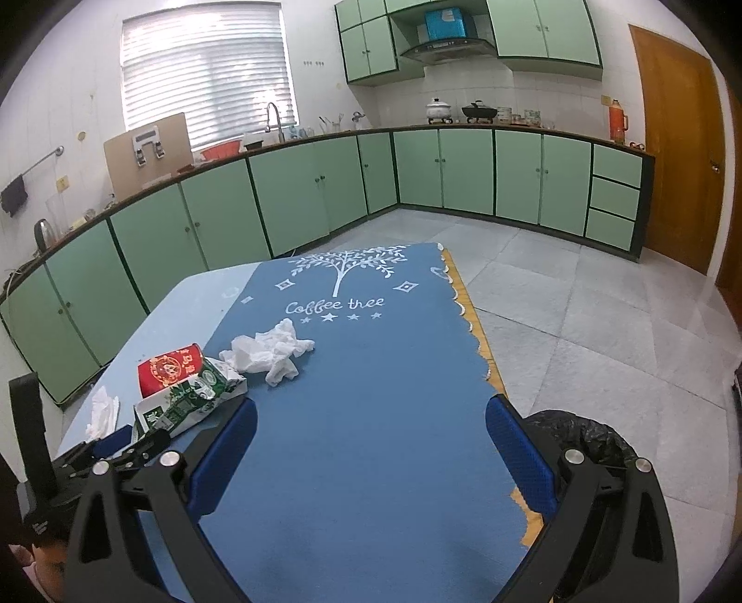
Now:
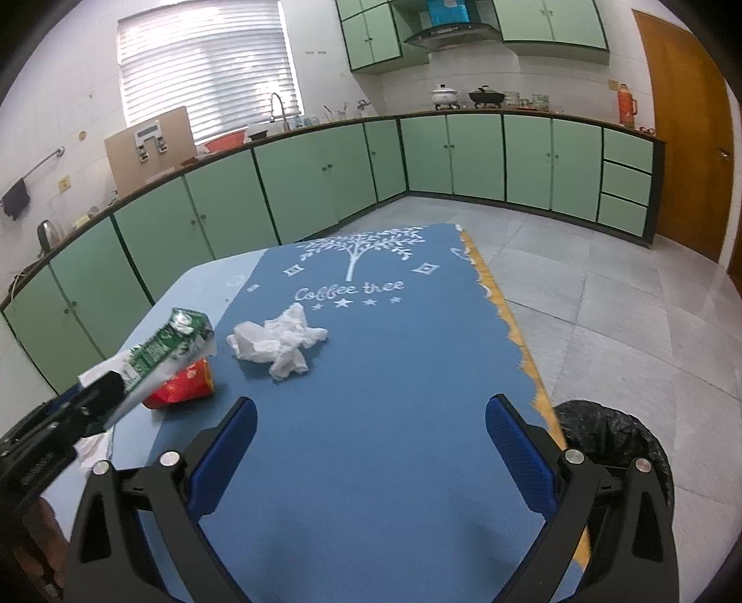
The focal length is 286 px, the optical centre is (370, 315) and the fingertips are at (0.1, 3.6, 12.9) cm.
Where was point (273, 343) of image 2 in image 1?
[267, 353]
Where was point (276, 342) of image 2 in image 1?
[270, 353]
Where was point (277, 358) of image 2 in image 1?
[272, 366]
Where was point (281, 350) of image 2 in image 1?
[275, 359]
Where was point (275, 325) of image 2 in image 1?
[267, 338]
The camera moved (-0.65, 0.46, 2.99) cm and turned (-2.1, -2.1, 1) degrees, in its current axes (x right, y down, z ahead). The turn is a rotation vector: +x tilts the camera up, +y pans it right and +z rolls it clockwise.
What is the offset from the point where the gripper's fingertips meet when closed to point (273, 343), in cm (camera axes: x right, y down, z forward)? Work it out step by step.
Same point in image 1: (267, 353)
Lens distortion: small
Corrected for the turn = (267, 353) rotated by (2.1, 2.1, -1) degrees = (280, 344)
Disparity in x = 280 - 273 = 7 px, too small to triangulate
Estimated depth ≈ 23.7 cm
Right of the camera ≈ -8.4 cm
Down from the camera ≈ 2.3 cm
Offset = (right, down, depth) - fingertips = (-8.4, 2.3, 23.7) - (0.1, 3.6, 12.9) = (-8.5, -1.3, 10.8) cm
Is that point where the fingertips would close? no
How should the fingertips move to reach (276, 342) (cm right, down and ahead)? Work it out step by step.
Same point in image 1: (270, 353)
Lens distortion: small
Corrected for the turn = (270, 353) rotated by (2.1, 2.1, -1) degrees = (283, 344)
Disparity in x = 283 - 276 = 7 px, too small to triangulate
Estimated depth ≈ 23.7 cm
Right of the camera ≈ -8.1 cm
Down from the camera ≈ 2.3 cm
Offset = (right, down, depth) - fingertips = (-8.1, 2.3, 23.7) - (0.1, 3.6, 12.9) = (-8.2, -1.3, 10.8) cm
Is that point where the fingertips would close? no
